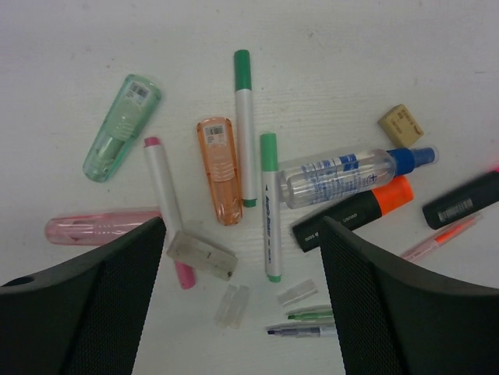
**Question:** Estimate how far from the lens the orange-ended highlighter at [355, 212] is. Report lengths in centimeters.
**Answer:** Roughly 24.9 centimeters.

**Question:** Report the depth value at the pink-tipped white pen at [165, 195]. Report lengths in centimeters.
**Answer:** Roughly 23.5 centimeters.

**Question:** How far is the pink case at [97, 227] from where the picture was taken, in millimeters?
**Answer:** Roughly 226 millimeters.

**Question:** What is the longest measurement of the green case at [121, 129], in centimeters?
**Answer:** Roughly 8.7 centimeters.

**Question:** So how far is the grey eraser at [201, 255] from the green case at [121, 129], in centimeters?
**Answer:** Roughly 11.1 centimeters.

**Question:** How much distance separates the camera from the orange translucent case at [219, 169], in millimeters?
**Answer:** Roughly 234 millimeters.

